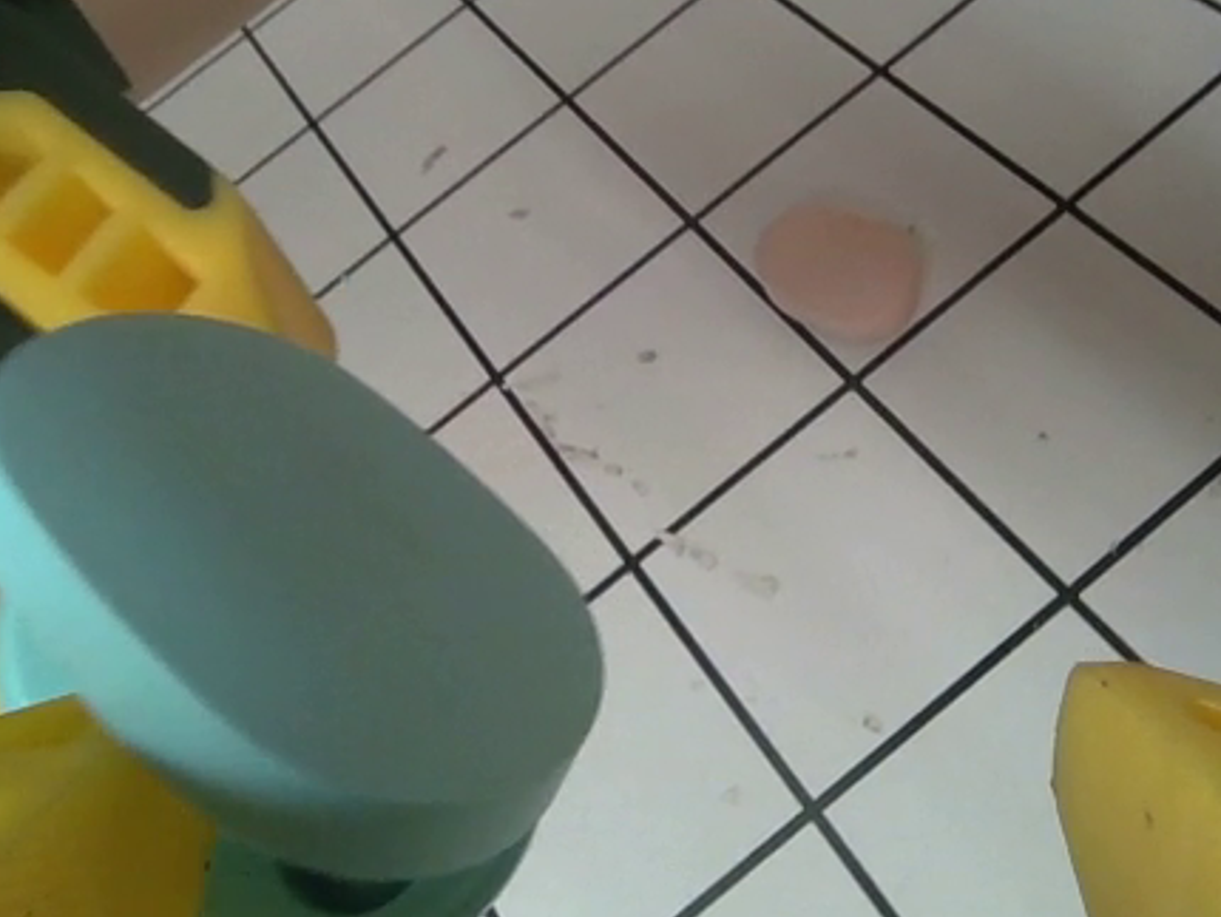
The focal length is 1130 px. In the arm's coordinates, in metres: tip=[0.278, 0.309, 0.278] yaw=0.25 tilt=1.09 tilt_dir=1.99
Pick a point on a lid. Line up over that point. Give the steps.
Lid: at (274, 574)
Where the gripper would land: (637, 729)
Gap right in the image: about -0.021 m
Gap up in the image: about 0.008 m
Image right, in the arm's axes = (cos(yaw), sin(yaw)) = (cos(0.25), sin(0.25)) = (0.969, 0.247)
Image up, in the arm's axes = (-sin(yaw), cos(yaw)) = (-0.247, 0.969)
Move = gap right * image right + gap up * image up = -0.021 * (0.969, 0.247) + 0.008 * (-0.247, 0.969) = (-0.022, 0.003) m
New position = tip + move = (0.278, 0.309) + (-0.022, 0.003) = (0.256, 0.312) m
Distance to move = sqrt((-0.022)^2 + 0.003^2) = 0.022 m
Lined up to begin with (within 0.02 m)? 0.022 >= 0.02, so no
